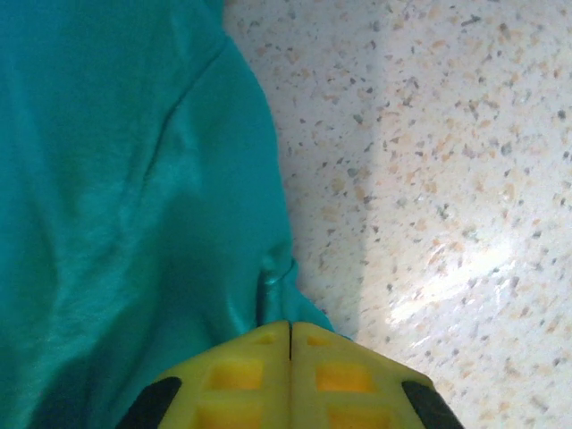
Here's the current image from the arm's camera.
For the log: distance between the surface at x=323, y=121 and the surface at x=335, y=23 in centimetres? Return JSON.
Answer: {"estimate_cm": 2.8}
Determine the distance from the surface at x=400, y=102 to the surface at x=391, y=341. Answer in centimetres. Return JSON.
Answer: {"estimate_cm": 7.4}
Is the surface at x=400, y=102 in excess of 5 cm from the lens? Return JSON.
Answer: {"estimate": true}
